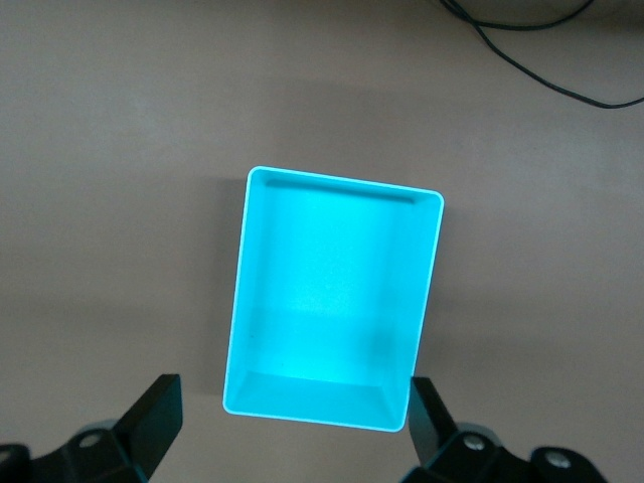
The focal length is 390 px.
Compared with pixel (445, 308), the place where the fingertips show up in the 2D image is lower.
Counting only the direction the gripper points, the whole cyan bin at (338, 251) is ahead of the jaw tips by 16.4 inches.
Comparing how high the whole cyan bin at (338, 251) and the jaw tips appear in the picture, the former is higher.
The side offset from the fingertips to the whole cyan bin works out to 1.4 inches to the right.
